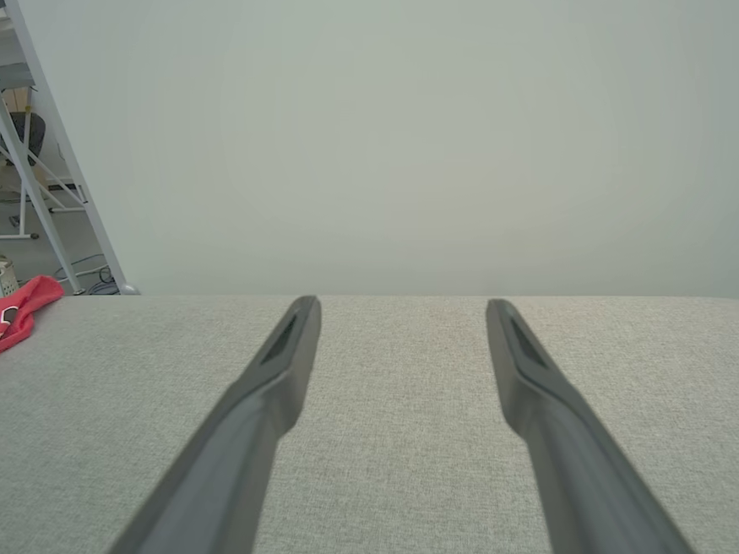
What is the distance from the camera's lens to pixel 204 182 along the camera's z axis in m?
0.728

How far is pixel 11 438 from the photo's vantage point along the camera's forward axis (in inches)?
13.11

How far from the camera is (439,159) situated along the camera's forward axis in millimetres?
623

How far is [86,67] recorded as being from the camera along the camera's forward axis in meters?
0.674

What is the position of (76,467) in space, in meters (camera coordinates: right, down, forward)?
(-0.209, 0.136, 0.300)

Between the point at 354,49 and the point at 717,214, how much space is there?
0.581m

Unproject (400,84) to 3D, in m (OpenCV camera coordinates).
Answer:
(0.045, -0.274, 0.583)

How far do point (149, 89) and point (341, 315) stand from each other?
0.518 metres

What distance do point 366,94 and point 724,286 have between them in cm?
63.8

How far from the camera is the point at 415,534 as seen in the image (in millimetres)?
233

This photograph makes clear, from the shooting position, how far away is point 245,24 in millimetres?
588

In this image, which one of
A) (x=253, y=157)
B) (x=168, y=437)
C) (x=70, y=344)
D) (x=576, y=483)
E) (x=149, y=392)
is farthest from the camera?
(x=253, y=157)

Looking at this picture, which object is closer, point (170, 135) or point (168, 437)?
point (168, 437)

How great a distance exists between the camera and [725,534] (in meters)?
0.209

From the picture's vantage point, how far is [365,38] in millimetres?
563

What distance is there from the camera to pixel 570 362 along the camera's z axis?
13.59 inches

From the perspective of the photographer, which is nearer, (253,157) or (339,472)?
(339,472)

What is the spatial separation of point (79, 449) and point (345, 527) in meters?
0.217

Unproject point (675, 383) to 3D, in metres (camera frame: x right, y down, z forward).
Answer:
(0.241, 0.085, 0.313)

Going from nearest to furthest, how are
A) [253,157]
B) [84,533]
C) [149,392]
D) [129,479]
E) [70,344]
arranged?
[84,533] → [129,479] → [149,392] → [70,344] → [253,157]

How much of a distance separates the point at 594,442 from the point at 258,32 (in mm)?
675

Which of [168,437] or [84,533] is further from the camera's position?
[168,437]

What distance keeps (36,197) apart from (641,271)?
1.692 m
